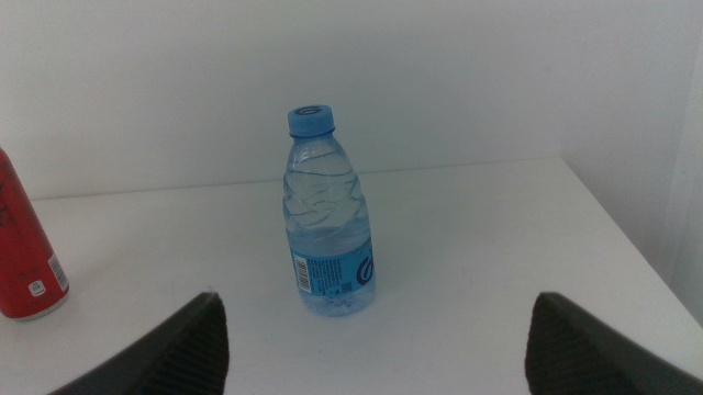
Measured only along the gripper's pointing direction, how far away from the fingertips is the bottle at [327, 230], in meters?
0.227m
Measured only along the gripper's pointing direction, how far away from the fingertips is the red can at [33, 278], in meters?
0.275m
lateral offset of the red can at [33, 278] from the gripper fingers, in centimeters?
28.0cm left
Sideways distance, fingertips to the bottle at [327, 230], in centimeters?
2.3cm left
